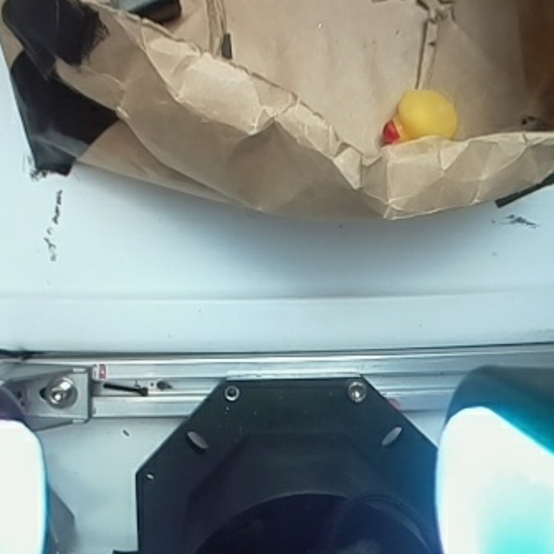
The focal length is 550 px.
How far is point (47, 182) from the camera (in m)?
0.28
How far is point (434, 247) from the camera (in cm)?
27.8
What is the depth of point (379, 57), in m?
0.28
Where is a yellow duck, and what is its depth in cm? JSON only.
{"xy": [424, 116], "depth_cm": 27.3}
